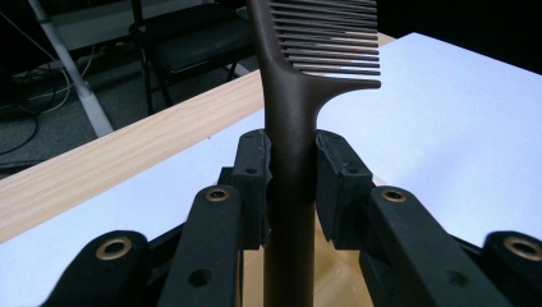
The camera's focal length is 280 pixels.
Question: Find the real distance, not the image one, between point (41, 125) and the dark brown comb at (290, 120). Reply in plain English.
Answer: My estimate is 1568 millimetres.

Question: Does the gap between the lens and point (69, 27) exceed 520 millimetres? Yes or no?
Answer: Yes.

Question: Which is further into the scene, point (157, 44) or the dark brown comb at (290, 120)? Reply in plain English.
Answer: Point (157, 44) is the more distant one.

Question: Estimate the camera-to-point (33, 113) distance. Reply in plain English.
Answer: It's 1305 millimetres away.

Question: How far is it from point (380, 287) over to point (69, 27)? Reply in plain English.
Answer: approx 1551 millimetres

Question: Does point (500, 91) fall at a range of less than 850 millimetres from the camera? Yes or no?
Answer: Yes.

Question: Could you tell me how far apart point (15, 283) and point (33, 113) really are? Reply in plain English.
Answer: Estimated: 1502 millimetres.

